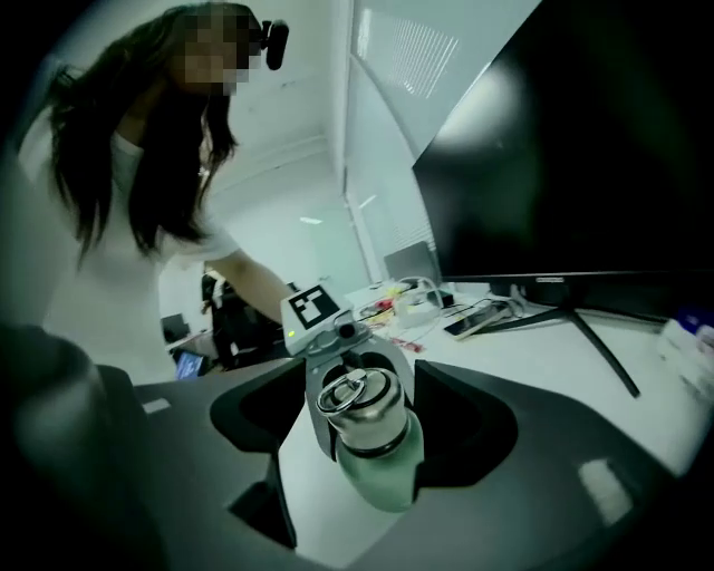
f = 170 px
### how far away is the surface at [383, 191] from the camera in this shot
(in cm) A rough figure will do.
113 cm

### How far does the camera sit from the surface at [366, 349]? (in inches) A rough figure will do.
7 in

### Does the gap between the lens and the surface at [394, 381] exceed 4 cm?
yes

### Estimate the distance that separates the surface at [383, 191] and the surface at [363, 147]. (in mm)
470 mm

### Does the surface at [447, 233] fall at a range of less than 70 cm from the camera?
yes

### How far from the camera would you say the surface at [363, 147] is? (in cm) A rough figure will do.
118 cm

